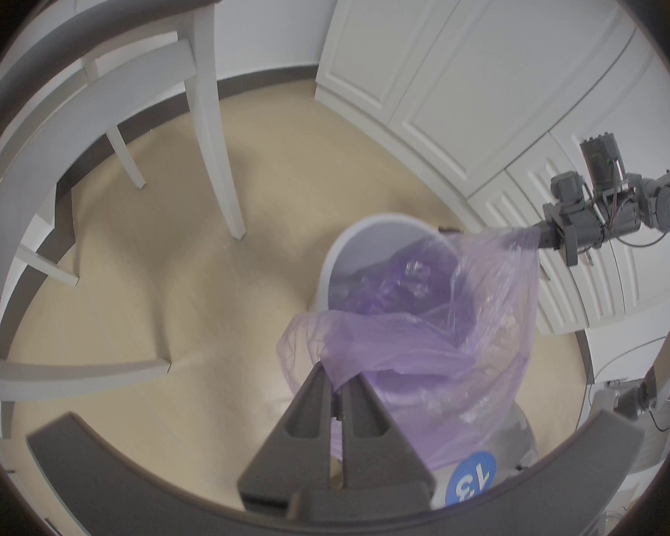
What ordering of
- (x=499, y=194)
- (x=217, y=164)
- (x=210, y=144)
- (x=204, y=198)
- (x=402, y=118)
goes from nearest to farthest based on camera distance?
1. (x=210, y=144)
2. (x=217, y=164)
3. (x=204, y=198)
4. (x=499, y=194)
5. (x=402, y=118)

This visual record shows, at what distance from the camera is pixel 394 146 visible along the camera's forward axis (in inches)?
25.96

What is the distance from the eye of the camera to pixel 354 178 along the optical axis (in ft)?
1.911

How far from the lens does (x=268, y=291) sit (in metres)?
0.401

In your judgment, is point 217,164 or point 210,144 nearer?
point 210,144

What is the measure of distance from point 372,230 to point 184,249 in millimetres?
415

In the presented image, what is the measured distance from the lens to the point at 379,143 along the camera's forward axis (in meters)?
0.694

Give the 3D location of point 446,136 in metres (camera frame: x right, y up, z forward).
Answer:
(0.364, 0.422, 0.494)

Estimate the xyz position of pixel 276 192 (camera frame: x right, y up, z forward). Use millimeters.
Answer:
(-157, 204, 486)

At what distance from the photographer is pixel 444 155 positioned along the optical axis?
54.5 cm

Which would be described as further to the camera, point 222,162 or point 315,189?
point 315,189

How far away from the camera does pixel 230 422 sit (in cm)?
29.0

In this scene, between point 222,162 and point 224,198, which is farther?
point 224,198

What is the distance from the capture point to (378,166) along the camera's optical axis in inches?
25.15

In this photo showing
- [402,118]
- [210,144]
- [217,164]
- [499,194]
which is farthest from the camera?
[402,118]

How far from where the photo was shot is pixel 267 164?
1.669 ft

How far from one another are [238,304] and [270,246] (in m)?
0.150

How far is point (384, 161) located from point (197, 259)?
2.262 ft

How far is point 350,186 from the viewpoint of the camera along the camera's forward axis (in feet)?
1.853

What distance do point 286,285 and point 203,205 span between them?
30.1 cm

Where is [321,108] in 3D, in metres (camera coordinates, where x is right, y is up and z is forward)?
(-0.055, 0.700, 0.694)

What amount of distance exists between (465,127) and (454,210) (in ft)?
1.018

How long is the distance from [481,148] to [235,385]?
2.906 feet
